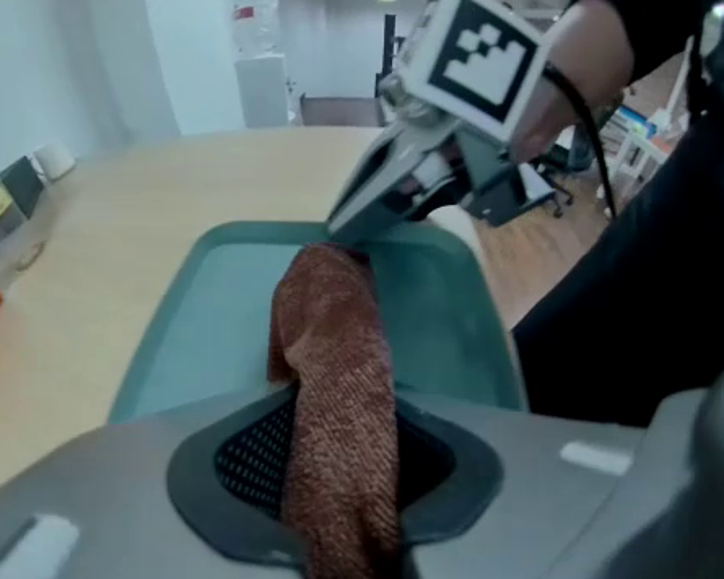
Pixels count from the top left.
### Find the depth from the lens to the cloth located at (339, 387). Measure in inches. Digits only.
3.2

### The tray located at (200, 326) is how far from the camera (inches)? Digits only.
6.1

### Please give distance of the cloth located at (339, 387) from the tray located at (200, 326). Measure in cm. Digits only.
13.1

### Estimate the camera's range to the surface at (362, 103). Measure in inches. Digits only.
124.6

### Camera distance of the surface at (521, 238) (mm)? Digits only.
1567

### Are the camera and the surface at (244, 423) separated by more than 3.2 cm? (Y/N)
Y.

